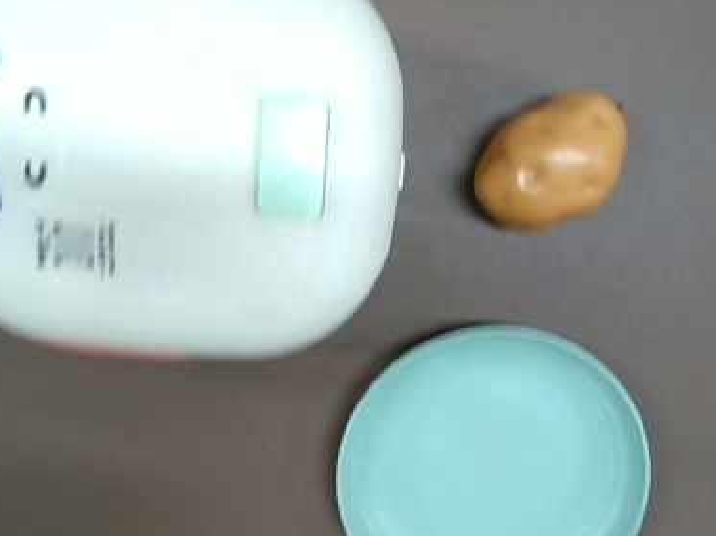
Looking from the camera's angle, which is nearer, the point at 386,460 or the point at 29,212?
the point at 29,212

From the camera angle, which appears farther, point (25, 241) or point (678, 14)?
point (678, 14)

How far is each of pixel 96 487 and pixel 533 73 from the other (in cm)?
38.4

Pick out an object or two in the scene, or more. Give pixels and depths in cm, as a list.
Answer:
- potato (552, 163): 39.8 cm
- rice cooker (155, 140): 27.3 cm
- button (289, 159): 27.2 cm
- plate (493, 474): 46.5 cm

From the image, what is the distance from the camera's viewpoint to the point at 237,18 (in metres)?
0.271

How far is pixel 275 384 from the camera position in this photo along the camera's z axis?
472 mm

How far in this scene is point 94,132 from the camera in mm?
274

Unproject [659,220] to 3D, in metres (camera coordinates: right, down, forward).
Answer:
(0.188, -0.030, 0.454)

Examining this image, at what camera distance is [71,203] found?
0.912 ft

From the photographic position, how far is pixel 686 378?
1.518 feet

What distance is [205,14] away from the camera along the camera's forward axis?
0.271m

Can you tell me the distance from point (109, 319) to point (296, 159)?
0.318 ft

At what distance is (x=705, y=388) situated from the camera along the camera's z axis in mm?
463

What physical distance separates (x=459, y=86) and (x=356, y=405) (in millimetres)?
208

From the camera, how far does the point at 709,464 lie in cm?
46.7

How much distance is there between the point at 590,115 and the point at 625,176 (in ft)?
0.225

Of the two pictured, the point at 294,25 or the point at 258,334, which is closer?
the point at 294,25

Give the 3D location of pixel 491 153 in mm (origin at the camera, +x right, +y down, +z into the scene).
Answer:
(75, -64, 416)
